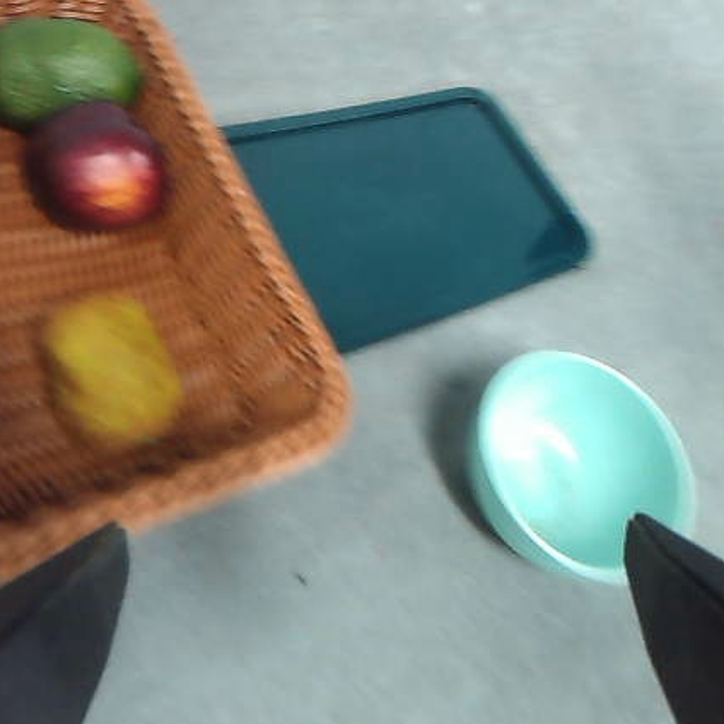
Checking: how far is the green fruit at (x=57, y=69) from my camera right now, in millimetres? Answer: Its depth is about 386 millimetres.
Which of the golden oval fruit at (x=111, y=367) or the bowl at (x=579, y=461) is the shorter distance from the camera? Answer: Should be the golden oval fruit.
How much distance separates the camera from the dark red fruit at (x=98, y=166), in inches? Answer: Roughly 14.4 inches from the viewpoint.
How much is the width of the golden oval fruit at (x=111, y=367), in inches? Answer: Roughly 1.9 inches.
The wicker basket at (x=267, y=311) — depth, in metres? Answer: 0.377 metres.
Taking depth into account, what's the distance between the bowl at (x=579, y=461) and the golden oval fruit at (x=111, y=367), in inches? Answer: About 10.7 inches.
